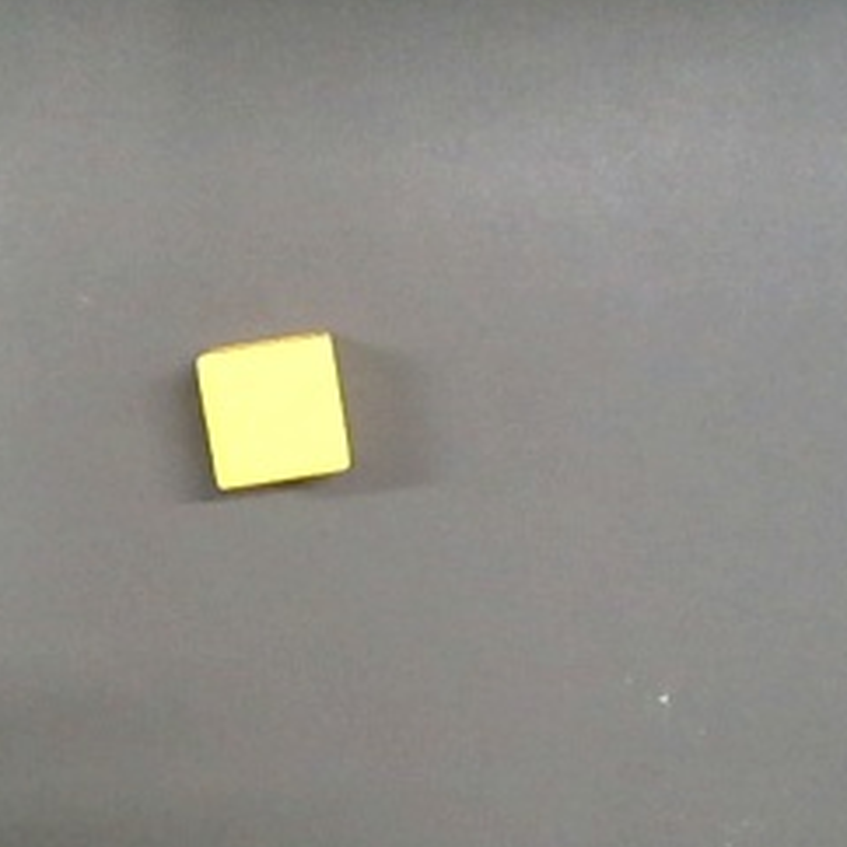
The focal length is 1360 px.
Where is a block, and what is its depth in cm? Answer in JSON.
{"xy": [278, 425], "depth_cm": 49.6}
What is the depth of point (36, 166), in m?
0.533
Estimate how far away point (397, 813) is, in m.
0.575
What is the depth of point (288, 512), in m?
0.555
